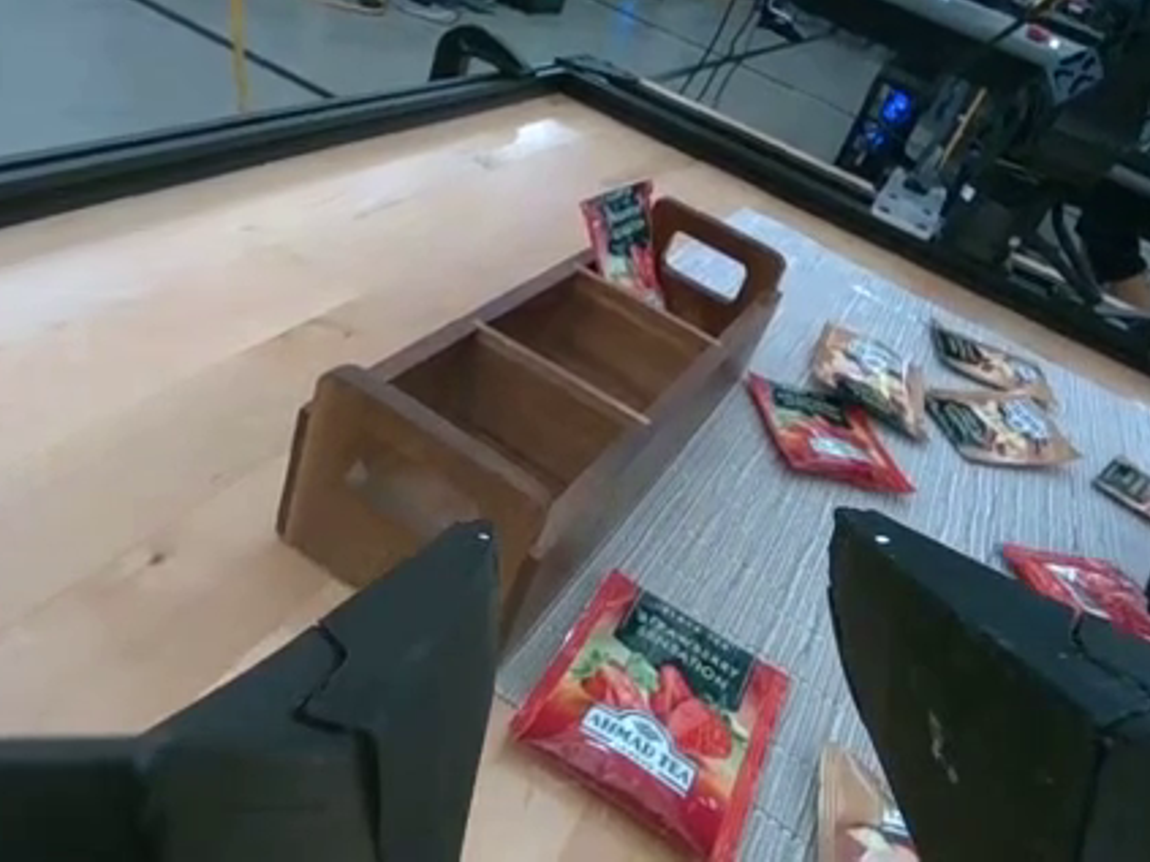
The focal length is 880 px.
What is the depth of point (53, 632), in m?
0.21
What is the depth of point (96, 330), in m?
0.31
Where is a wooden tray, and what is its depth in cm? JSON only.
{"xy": [517, 425], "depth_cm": 30.3}
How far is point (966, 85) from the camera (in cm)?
70.4
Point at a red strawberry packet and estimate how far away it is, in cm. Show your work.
Location: (656, 702)
Edge pixels: (562, 649), (758, 776)
Span in the image = √((758 − 562)² + (776 − 649)²) = 234 px
Actual span ≈ 6.4 cm
Distance from the camera = focal length × actual span ÷ span in the image = 880 × 6.4 ÷ 234 = 24.1 cm
